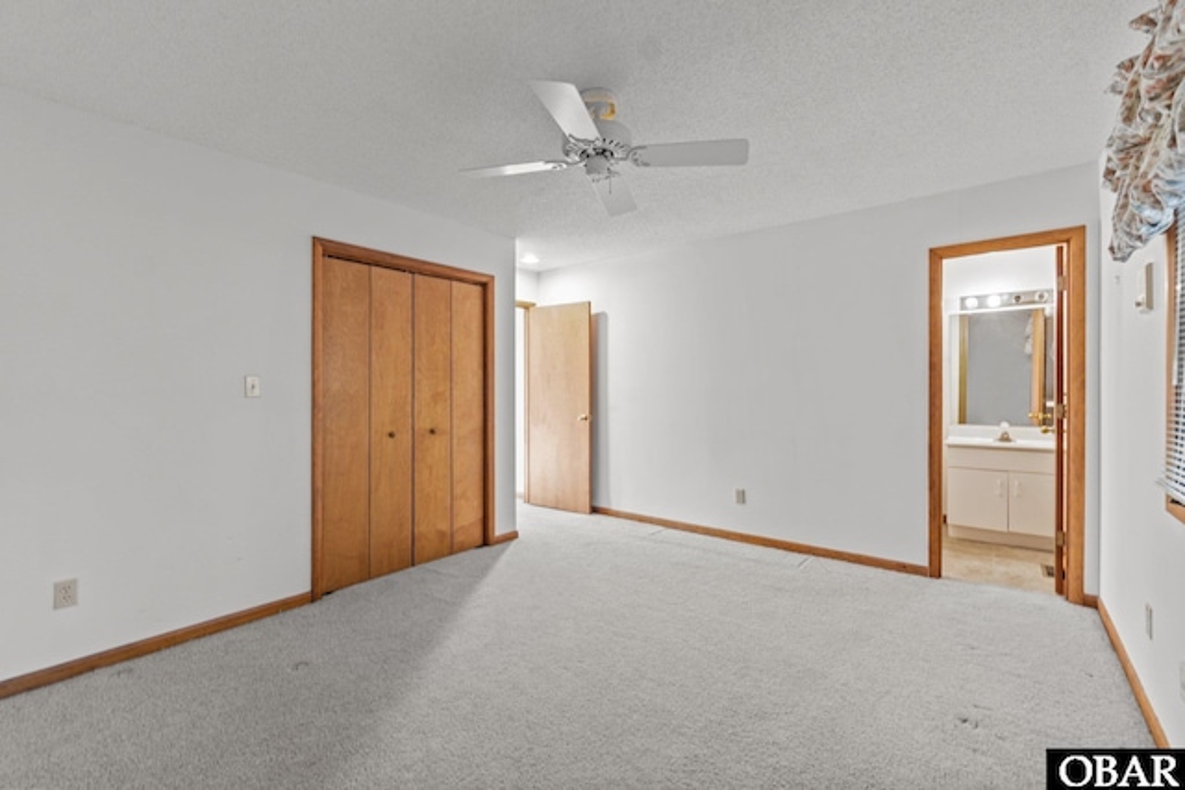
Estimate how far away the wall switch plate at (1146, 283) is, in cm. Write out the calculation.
Endpoints: (1146, 263), (1146, 311)
Physical span ≈ 17.4 cm
Span in the image = 311 − 263 = 48 px
Focal length ≈ 580 px
Distance from the camera = focal length × physical span / span in the image = 580 × 17.4 / 48 = 210.2 cm
